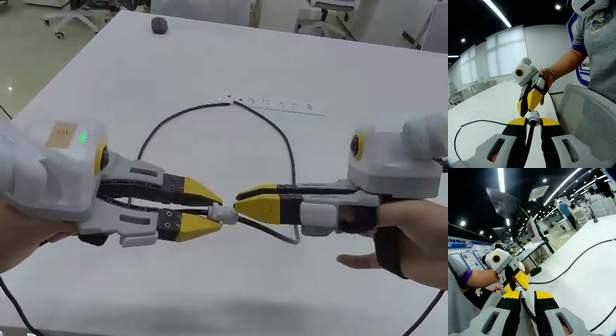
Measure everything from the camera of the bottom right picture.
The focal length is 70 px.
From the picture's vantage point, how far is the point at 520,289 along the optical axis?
0.130 metres

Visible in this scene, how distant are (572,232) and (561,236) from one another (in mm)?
823

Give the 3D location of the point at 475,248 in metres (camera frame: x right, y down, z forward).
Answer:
(-2.123, -0.167, 2.193)

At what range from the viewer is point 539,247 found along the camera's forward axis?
61.2cm

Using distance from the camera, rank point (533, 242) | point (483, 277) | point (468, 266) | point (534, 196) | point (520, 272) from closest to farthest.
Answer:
point (520, 272) < point (483, 277) < point (533, 242) < point (468, 266) < point (534, 196)

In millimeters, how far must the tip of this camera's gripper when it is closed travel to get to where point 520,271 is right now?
55

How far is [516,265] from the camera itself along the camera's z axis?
20.3 cm

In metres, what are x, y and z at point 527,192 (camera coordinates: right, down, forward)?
(-0.099, -2.608, 2.462)

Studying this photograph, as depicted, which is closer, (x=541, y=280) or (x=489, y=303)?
(x=489, y=303)

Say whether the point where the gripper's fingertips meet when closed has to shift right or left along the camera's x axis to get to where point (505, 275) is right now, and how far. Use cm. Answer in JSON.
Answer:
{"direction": "left", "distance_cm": 7.4}

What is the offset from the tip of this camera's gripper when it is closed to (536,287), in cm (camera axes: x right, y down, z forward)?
(3.4, 13.6, 27.5)

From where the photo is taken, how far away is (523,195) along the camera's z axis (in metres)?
2.612

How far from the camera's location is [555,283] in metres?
0.327

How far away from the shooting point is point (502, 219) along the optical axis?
3288 mm

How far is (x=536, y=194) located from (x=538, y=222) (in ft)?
8.376

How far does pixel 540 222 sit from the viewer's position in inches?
197.13

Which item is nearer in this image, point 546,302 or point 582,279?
point 546,302

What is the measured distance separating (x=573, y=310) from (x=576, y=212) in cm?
273.9

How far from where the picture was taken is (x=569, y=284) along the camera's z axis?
26.4 centimetres

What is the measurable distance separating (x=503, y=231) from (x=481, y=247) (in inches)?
81.04

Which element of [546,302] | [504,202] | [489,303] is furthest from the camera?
[504,202]

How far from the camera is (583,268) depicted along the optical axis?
283 mm

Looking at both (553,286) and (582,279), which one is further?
(553,286)

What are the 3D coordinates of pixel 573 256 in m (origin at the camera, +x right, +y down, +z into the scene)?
(0.269, 0.023, 0.422)

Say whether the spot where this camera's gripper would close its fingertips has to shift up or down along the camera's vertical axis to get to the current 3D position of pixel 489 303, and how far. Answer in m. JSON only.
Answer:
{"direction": "down", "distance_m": 0.141}

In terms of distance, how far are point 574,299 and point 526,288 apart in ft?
0.626

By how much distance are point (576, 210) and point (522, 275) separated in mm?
2743
